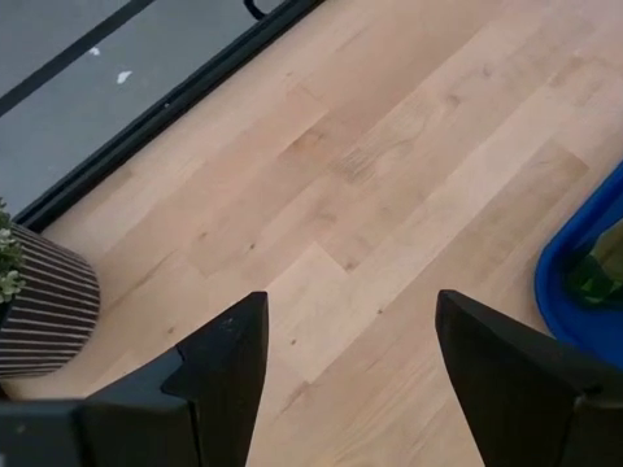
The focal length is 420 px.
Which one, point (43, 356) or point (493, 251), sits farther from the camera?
point (493, 251)

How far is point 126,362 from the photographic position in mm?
391

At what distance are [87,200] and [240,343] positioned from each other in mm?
431

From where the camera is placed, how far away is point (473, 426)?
87mm

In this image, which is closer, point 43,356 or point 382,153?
point 43,356

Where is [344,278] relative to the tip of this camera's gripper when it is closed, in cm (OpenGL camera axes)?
(2.0, -2.3, -29.1)

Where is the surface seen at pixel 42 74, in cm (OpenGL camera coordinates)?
(-98.9, 58.4, -154.2)

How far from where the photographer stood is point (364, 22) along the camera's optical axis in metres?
0.484

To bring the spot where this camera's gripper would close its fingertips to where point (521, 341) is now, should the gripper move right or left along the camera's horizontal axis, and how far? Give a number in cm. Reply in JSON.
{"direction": "right", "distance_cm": 2.6}

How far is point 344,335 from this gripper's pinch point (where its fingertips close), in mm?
285

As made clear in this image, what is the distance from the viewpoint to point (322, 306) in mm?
393

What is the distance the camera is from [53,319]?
33.9 centimetres

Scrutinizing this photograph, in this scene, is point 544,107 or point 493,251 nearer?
point 493,251

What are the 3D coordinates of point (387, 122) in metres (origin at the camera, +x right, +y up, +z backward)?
(0.081, 0.118, -0.446)

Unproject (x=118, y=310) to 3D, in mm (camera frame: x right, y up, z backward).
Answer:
(-186, -75, -406)

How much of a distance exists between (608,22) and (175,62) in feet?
4.547

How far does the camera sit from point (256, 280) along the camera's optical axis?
0.405 metres

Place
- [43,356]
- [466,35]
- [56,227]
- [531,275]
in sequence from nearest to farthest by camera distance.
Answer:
[43,356] < [531,275] < [56,227] < [466,35]

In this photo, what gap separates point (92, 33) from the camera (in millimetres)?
1581

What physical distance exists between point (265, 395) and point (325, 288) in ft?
0.360

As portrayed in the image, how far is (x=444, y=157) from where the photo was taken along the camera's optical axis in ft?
1.410

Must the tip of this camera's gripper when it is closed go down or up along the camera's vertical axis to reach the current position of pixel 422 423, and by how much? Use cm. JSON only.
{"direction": "down", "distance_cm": 14.4}

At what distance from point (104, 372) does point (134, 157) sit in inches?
8.70

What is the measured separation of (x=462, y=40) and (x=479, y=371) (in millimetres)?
479

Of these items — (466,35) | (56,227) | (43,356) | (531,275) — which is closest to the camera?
(43,356)

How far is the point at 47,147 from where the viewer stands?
1.455m

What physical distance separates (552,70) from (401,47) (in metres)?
0.165
